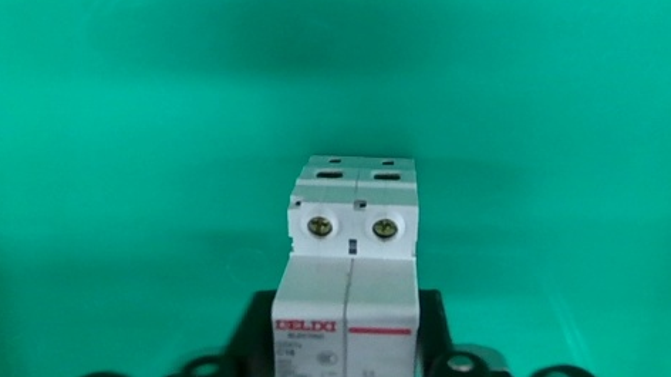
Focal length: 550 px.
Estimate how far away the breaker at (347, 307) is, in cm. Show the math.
Physical span ≈ 3.5 cm
Edges: (273, 307), (418, 307)
Apparent span = 418 − 273 = 145 px
Depth = focal length × physical span / apparent span = 550 × 3.5 / 145 = 13.3 cm
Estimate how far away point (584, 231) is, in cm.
19.6
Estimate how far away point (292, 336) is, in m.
0.134
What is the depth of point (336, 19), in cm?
17.7
